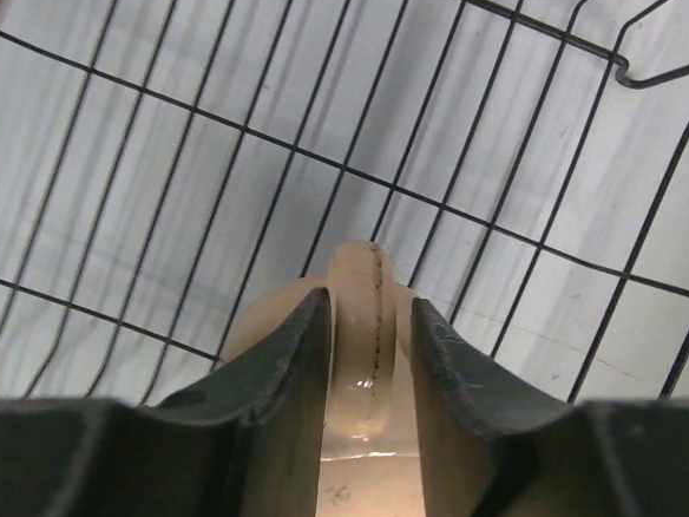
spatial distance the surface at (394, 236) to the surface at (124, 281) (mm): 151
est. distance the surface at (176, 15) to the surface at (635, 177) (mm): 260
the surface at (638, 6) camera depth (mm): 255
camera depth of the surface at (394, 236) (mm): 274
distance between the surface at (638, 6) and the surface at (196, 122) (mm): 243
depth to the surface at (196, 122) (mm): 276
estimated depth of the surface at (589, 259) (mm): 268
